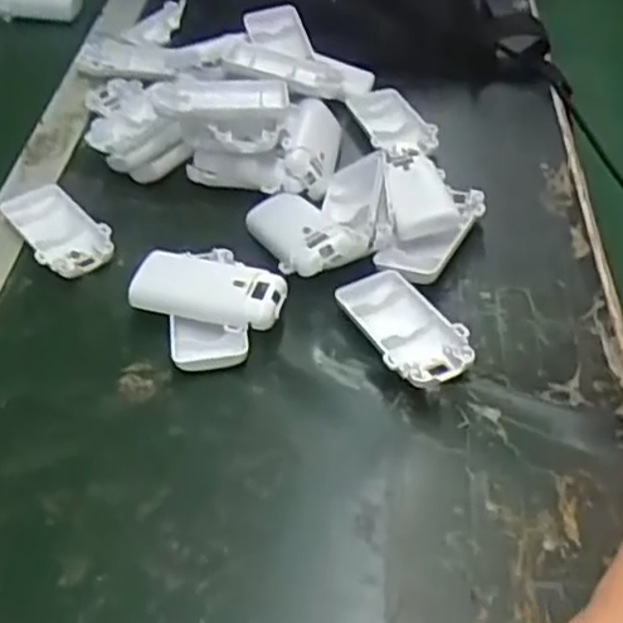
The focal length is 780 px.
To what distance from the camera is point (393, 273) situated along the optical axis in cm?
49.7

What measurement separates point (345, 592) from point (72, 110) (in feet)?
1.649

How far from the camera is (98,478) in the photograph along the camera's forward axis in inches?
16.39

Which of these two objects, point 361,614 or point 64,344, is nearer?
point 361,614

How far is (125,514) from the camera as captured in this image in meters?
0.400

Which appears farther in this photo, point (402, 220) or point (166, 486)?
point (402, 220)

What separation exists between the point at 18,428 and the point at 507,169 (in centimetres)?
47.0

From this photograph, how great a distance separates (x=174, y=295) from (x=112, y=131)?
212 millimetres

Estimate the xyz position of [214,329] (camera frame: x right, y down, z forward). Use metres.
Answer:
(-0.059, 0.011, 0.470)

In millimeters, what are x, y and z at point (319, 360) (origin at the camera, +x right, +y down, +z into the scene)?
(4, 29, 459)

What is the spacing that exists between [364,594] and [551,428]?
0.460ft

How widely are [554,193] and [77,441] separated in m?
0.370

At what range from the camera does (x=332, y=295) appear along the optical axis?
0.485 meters

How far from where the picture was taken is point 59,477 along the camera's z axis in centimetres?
41.8

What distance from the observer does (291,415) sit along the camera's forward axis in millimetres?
440

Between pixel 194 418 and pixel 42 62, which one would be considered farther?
pixel 42 62

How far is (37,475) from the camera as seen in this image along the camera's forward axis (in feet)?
1.379

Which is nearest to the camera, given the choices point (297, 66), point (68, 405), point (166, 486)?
point (166, 486)

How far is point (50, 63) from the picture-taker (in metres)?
0.906

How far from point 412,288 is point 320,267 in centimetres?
6.0

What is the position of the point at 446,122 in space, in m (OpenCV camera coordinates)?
(0.117, -0.164, 0.675)

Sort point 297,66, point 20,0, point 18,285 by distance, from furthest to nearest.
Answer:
point 20,0
point 297,66
point 18,285

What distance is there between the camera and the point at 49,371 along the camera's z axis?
473 mm
